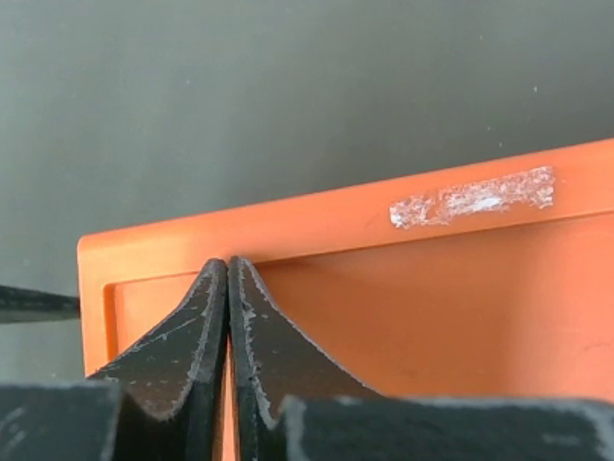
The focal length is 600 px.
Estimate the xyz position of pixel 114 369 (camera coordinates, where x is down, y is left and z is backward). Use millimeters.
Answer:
(19, 27, -81)

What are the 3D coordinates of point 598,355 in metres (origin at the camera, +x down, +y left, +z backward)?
(0.024, -0.057, -0.125)

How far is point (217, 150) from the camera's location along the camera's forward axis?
0.310 m

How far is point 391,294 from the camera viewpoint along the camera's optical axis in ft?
0.443

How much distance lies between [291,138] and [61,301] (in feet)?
0.461

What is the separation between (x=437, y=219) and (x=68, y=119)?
27.7 centimetres

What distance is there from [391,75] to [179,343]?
22.4 centimetres

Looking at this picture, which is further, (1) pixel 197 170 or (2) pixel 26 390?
(1) pixel 197 170

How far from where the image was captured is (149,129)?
1.057ft

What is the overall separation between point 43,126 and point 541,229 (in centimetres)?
30.7

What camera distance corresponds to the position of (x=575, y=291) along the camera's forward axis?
12.4cm

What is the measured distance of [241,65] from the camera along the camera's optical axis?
309 mm

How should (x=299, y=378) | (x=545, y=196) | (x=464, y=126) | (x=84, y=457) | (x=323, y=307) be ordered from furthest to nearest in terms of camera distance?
(x=464, y=126) → (x=323, y=307) → (x=545, y=196) → (x=299, y=378) → (x=84, y=457)

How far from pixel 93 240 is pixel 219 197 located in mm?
153

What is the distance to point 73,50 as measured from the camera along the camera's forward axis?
0.340 meters

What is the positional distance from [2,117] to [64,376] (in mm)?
165

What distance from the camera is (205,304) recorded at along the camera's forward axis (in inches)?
4.40

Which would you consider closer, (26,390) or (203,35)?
(26,390)

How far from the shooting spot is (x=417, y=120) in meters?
0.283

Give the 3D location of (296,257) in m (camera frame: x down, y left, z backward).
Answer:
(0.006, 0.003, -0.140)

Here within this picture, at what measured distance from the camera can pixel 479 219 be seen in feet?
0.403

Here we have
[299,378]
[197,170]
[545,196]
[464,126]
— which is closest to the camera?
[299,378]

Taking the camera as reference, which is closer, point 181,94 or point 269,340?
point 269,340
